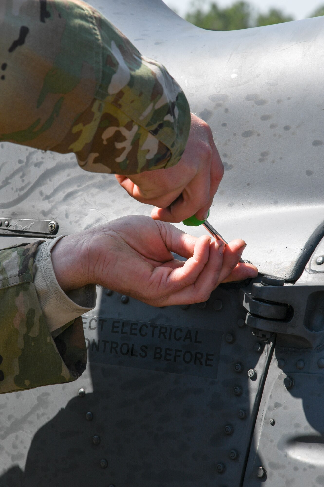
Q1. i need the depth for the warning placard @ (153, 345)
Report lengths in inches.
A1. 28.6 in

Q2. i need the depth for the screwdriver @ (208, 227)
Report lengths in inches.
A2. 28.1 in

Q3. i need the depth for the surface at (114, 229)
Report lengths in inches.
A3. 29.2 in

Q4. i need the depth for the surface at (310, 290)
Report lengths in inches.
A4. 25.4 in

